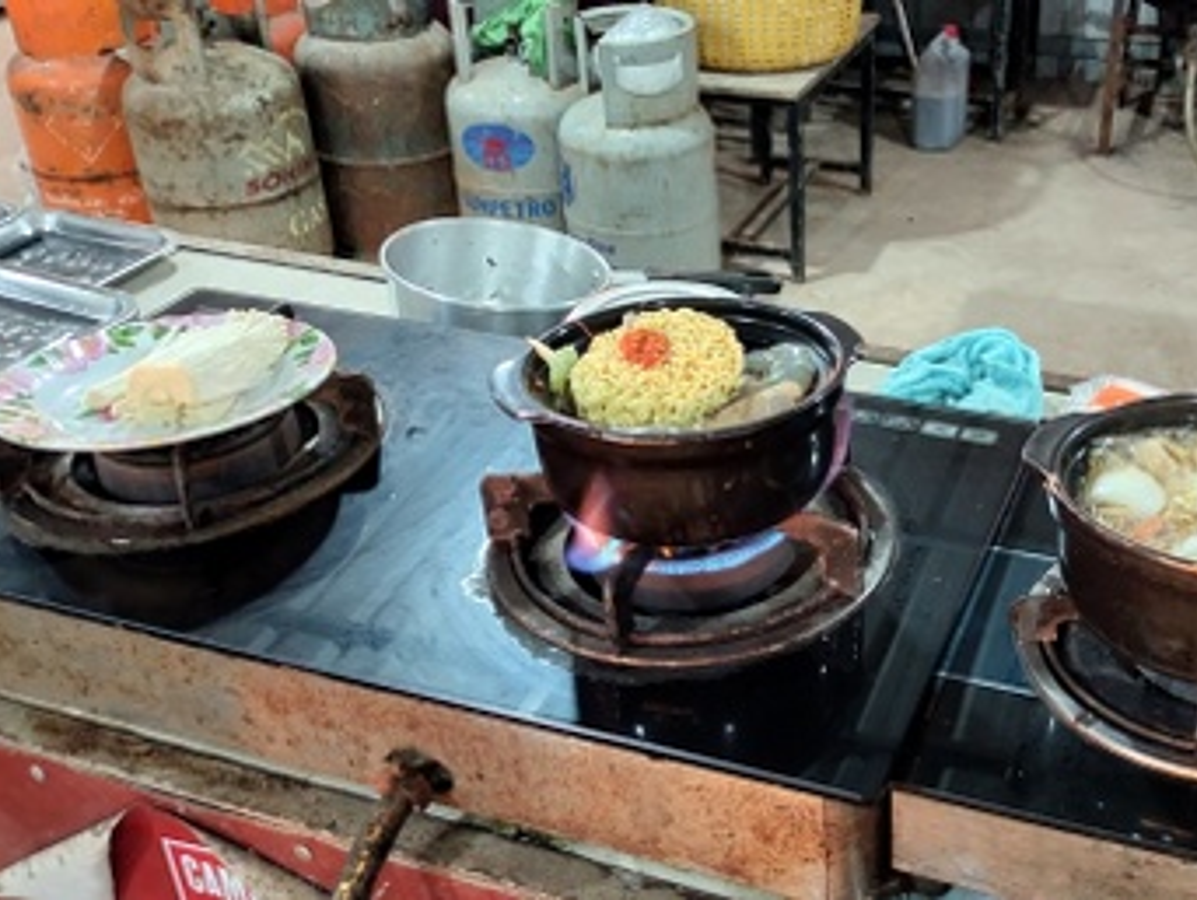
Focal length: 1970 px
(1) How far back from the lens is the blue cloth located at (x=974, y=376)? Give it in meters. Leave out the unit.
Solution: 1.56
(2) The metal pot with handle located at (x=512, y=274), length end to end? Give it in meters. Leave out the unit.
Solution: 0.37
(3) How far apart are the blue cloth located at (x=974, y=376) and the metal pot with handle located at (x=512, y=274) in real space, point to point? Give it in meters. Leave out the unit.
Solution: 0.50
